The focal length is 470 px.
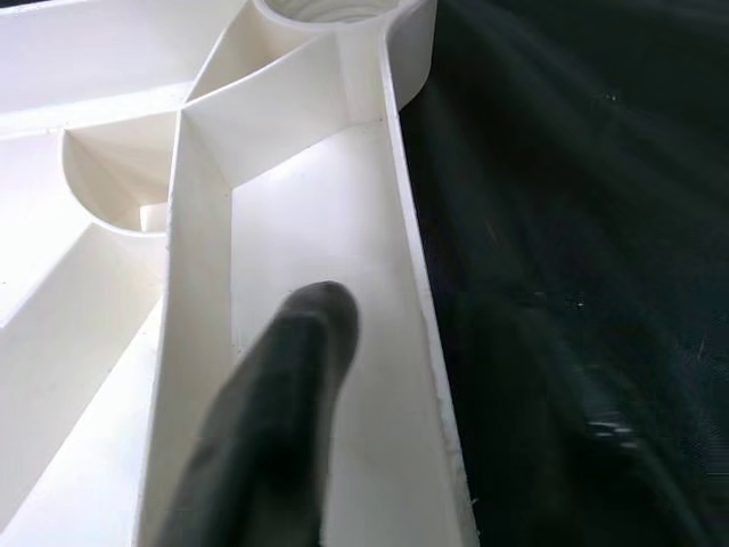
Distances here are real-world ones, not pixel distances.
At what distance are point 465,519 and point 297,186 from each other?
4.91 inches

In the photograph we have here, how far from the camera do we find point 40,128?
7.47 inches

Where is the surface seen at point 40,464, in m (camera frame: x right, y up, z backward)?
(-0.094, -0.055, -0.131)

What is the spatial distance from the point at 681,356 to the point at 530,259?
45 millimetres

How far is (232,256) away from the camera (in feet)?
0.49

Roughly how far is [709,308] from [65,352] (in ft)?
0.58

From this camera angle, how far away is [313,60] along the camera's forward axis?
16.7 cm

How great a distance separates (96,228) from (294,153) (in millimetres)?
70

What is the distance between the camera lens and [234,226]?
15.9 centimetres

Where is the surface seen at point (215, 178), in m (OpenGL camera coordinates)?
(-0.054, 0.033, -0.162)

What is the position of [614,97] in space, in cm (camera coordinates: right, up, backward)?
(8.9, 6.4, -16.8)

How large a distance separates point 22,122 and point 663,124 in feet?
0.81

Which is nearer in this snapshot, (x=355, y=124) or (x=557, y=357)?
(x=557, y=357)

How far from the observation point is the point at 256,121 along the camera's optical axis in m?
0.17

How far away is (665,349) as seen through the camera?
0.11m

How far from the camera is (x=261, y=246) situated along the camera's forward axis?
15.4 cm

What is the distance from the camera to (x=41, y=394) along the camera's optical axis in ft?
0.44

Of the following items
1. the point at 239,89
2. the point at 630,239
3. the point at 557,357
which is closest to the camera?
the point at 557,357

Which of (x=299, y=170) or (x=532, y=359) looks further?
(x=299, y=170)

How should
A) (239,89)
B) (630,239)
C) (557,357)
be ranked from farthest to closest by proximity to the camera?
1. (239,89)
2. (630,239)
3. (557,357)

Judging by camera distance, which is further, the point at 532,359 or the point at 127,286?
the point at 127,286

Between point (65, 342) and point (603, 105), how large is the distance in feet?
0.64

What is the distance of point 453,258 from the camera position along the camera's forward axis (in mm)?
135
